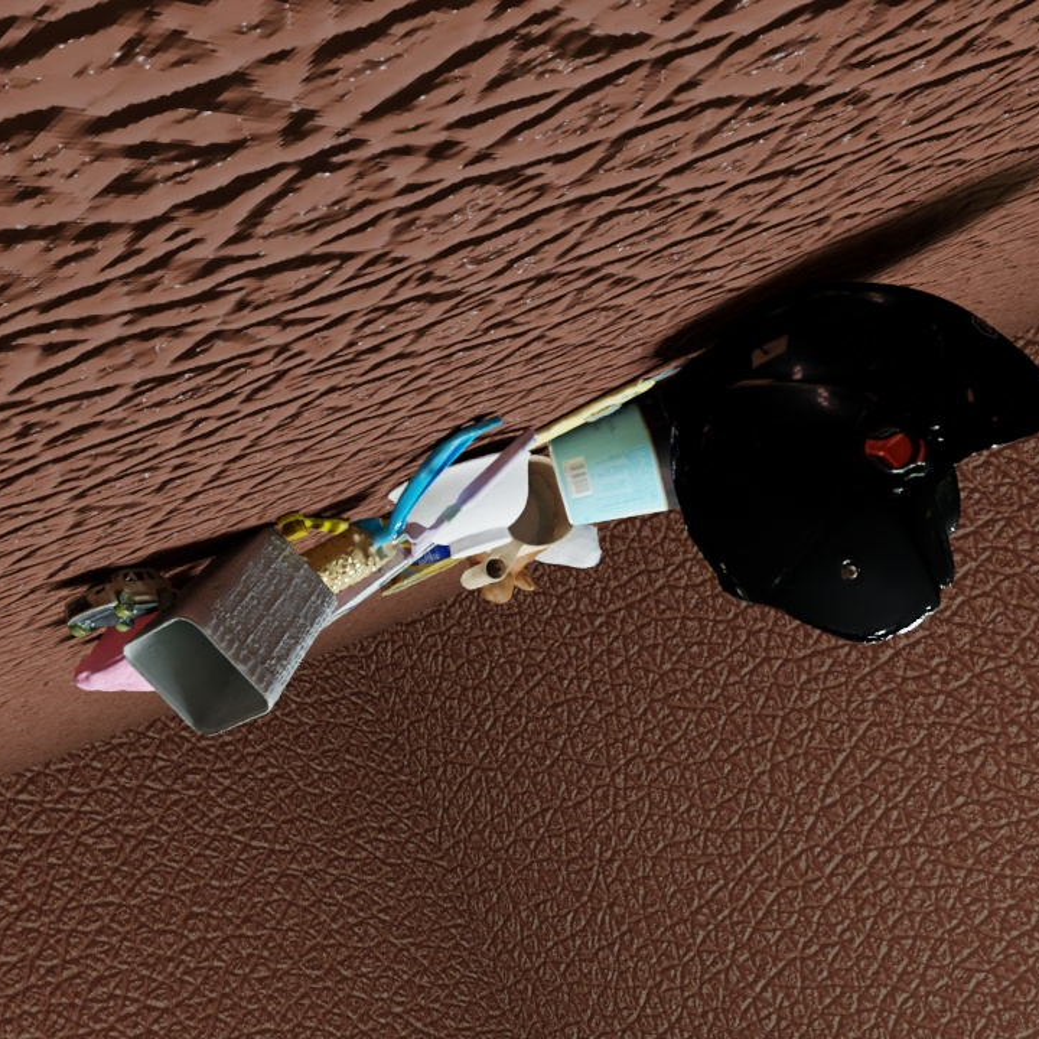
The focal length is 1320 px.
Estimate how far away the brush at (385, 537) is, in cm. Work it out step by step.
Opposite edges: (281, 534), (502, 420)
Real size parallel to the image plane ≈ 18.1 cm
Apparent size = √((502 − 281)² + (534 − 420)²) = 249 px
Depth = focal length × real size ÷ apparent size = 1320 × 18.1 ÷ 249 = 96.0 cm
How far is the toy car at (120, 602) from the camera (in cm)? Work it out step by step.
Opposite edges: (70, 635), (167, 577)
Real size parallel to the image plane ≈ 7.3 cm
Apparent size = √((167 − 70)² + (635 − 577)²) = 113 px
Depth = focal length × real size ÷ apparent size = 1320 × 7.3 ÷ 113 = 85.3 cm
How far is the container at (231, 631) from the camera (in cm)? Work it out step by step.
Opposite edges: (167, 704), (308, 564)
Real size parallel to the image plane ≈ 14.0 cm
Apparent size = √((308 − 167)² + (704 − 564)²) = 199 px
Depth = focal length × real size ÷ apparent size = 1320 × 14.0 ÷ 199 = 92.9 cm
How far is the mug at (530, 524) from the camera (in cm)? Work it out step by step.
Opposite edges: (553, 469), (482, 596)
Real size parallel to the image plane ≈ 13.3 cm
Apparent size = √((553 − 482)² + (596 − 469)²) = 145 px
Depth = focal length × real size ÷ apparent size = 1320 × 13.3 ÷ 145 = 121.1 cm
